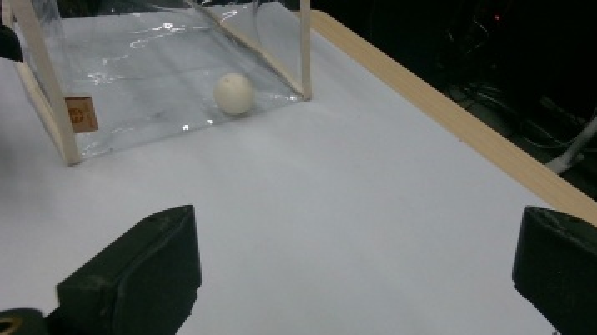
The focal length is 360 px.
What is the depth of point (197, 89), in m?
0.400
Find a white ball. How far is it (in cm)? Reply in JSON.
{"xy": [234, 95], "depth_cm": 36.0}
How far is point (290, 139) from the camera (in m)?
0.368
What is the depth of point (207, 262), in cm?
25.9
